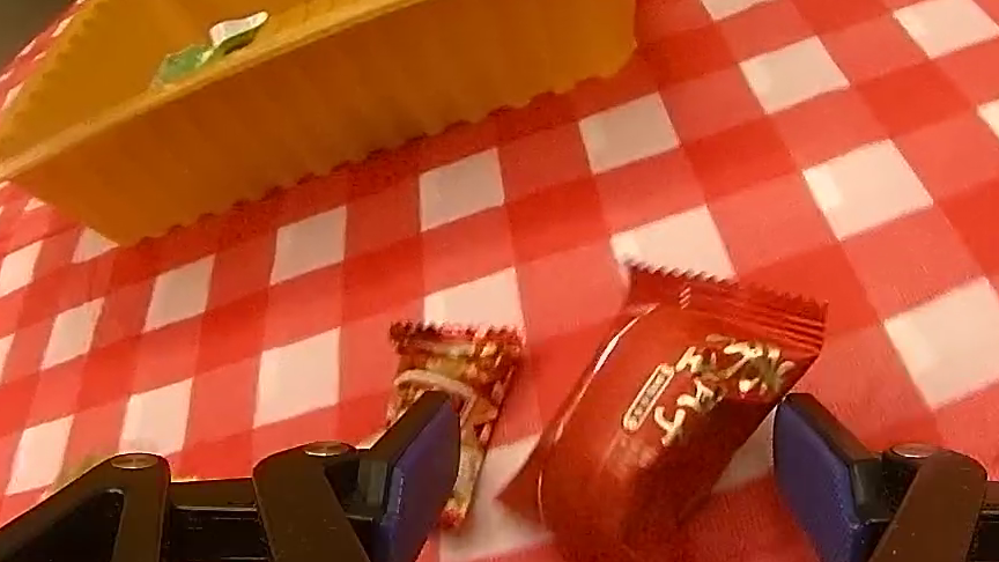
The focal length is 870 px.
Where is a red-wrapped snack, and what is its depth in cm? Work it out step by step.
Pixel: (698, 355)
Edge pixels: (588, 366), (736, 451)
Span in the image = √((736 - 588)² + (451 - 366)²) = 171 px
Physical span ≈ 2.8 cm
Distance = focal length · physical span / span in the image = 870 · 2.8 / 171 = 14.2 cm
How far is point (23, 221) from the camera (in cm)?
34.8
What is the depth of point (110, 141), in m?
0.253
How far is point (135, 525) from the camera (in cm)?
7.1
